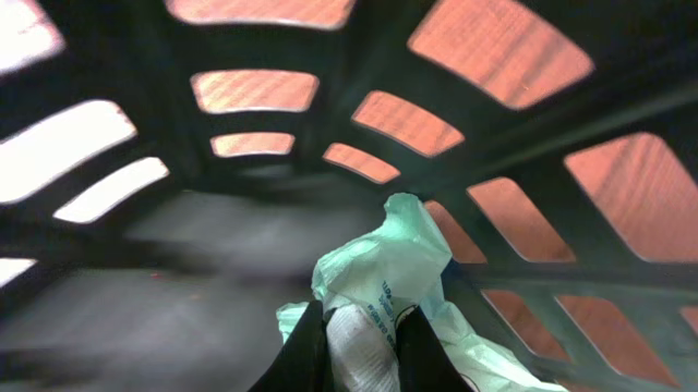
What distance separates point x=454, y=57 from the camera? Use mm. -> 172
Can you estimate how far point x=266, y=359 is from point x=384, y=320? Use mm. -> 66
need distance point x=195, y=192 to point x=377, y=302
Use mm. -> 78
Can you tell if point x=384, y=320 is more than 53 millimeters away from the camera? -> Yes.
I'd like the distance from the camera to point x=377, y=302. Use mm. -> 86
